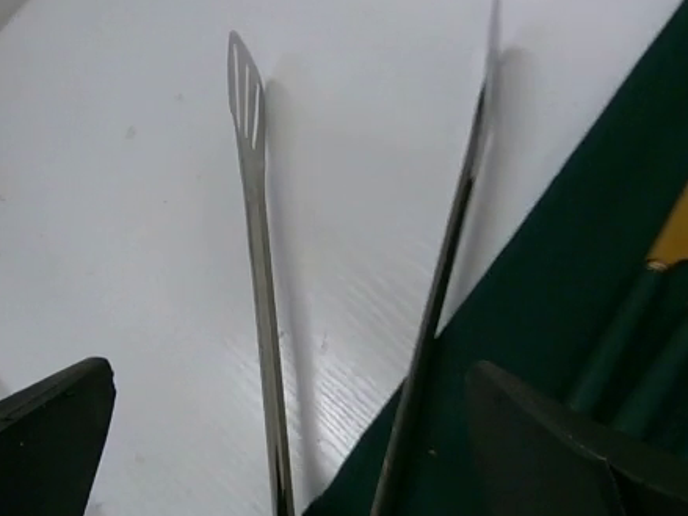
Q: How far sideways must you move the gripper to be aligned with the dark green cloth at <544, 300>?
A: 9.0 cm right to line up with the dark green cloth at <544, 300>.
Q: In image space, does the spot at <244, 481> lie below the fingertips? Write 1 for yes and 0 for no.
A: 1.
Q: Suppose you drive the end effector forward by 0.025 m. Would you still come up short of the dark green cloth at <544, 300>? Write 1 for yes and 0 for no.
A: 1
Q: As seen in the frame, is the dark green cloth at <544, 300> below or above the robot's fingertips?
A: In the frame, the dark green cloth at <544, 300> is above the robot's fingertips.
